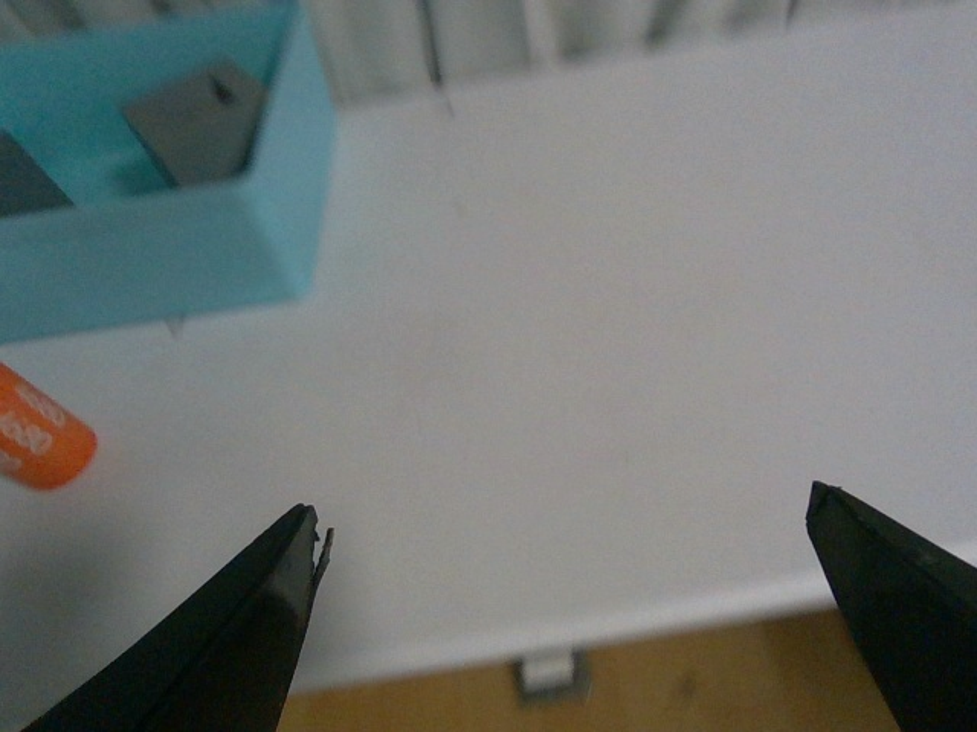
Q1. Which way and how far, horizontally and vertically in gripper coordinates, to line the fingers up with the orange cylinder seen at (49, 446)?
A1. Left: 10.1 in, down: 5.4 in.

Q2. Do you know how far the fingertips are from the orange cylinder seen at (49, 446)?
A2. 13.8 in.

